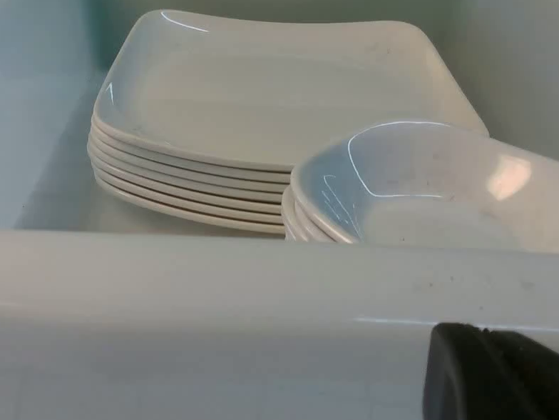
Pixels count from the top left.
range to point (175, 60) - 48.5 centimetres
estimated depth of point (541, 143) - 42.7 centimetres
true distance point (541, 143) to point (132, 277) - 35.7 centimetres
